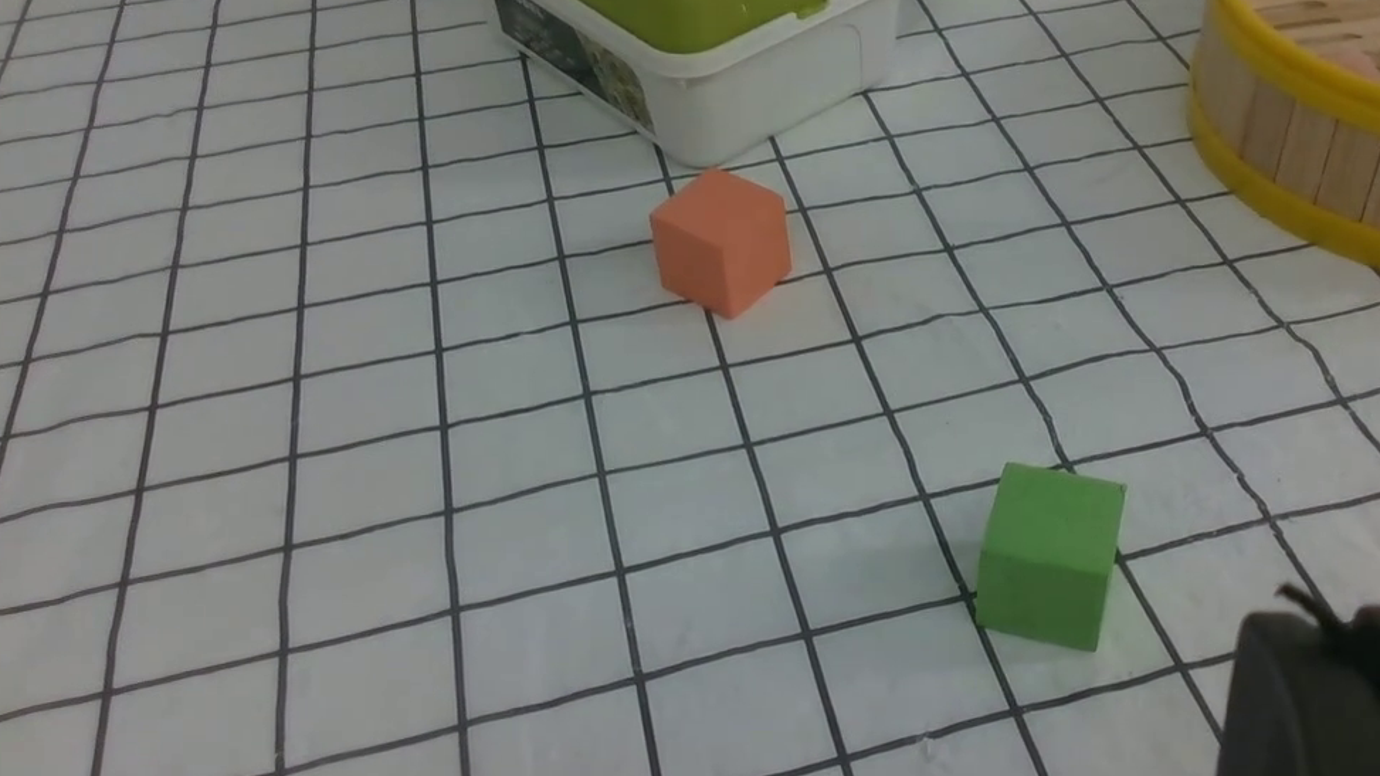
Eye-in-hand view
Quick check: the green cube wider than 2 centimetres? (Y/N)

Y

